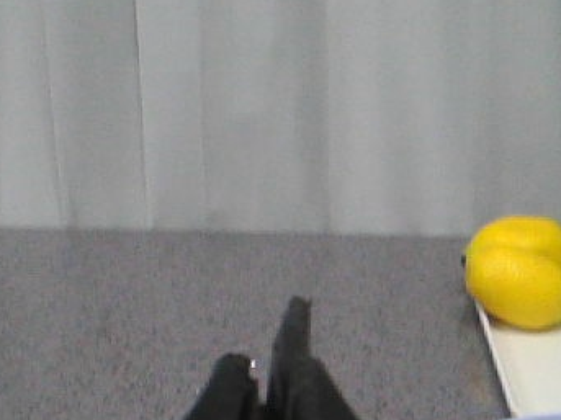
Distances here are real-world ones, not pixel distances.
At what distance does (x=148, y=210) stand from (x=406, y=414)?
410 millimetres

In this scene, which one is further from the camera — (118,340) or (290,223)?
(290,223)

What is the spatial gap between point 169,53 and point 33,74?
13.6 cm

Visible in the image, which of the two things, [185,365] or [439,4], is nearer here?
[185,365]

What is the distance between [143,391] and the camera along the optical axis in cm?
51.8

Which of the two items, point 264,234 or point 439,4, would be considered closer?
point 439,4

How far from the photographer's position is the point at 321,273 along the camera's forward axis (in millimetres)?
700

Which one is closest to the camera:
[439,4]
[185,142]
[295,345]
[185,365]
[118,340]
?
[295,345]

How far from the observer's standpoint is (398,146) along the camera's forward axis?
0.770 meters

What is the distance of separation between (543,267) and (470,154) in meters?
0.222

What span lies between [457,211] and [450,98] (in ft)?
0.370

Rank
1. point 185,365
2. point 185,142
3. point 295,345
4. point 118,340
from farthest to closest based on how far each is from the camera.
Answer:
point 185,142 > point 118,340 > point 185,365 > point 295,345

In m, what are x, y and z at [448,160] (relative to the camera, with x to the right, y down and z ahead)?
(0.161, -0.047, 0.771)

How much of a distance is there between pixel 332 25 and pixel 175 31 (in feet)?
0.479

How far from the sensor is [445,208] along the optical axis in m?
0.788

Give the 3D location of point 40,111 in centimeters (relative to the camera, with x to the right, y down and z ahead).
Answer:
(-23.6, -9.6, 79.1)

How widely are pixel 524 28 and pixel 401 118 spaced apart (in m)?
0.133

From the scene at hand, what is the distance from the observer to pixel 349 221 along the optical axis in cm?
80.0

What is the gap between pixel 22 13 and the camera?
0.763 metres

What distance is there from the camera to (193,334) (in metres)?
0.594

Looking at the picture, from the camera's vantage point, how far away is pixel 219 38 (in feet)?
2.463

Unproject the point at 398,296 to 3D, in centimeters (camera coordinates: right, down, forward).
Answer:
(9.6, 7.1, 65.3)

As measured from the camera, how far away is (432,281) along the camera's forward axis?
677mm
